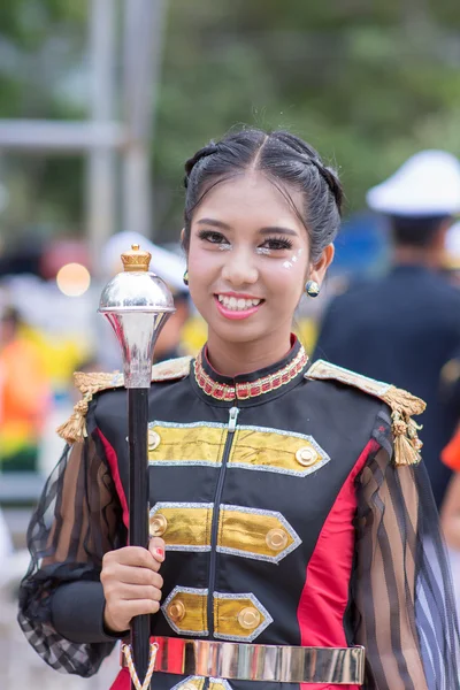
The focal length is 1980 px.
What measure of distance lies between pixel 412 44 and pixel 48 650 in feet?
134

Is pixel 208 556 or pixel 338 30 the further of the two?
pixel 338 30

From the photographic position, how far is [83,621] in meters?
3.47

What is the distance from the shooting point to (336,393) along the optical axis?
3.57 meters

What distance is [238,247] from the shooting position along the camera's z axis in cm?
340

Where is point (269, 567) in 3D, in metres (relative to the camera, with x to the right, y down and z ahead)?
(0.07, 0.37, 3.33)

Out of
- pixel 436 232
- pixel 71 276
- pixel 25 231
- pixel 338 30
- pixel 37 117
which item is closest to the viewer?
pixel 436 232

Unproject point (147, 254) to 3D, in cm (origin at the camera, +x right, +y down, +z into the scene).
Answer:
(-13, -15, 324)

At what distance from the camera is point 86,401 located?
3.69 m

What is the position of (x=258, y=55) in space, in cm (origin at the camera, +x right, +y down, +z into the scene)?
(68, -695, 4753)

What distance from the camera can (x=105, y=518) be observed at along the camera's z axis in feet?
12.1

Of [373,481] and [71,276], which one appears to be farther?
[71,276]

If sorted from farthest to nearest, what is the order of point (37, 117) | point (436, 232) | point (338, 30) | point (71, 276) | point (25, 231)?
point (338, 30) > point (25, 231) > point (71, 276) > point (37, 117) > point (436, 232)

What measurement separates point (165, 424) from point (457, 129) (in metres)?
34.2

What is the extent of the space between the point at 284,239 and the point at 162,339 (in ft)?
14.4

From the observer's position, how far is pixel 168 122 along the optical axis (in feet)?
141

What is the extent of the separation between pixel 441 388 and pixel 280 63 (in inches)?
1662

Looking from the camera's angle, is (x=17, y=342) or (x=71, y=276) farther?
(x=71, y=276)

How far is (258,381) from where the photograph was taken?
140 inches

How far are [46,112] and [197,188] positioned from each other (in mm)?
11024

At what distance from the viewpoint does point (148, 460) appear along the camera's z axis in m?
3.40

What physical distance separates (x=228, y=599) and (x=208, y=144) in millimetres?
890

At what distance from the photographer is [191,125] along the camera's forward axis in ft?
140
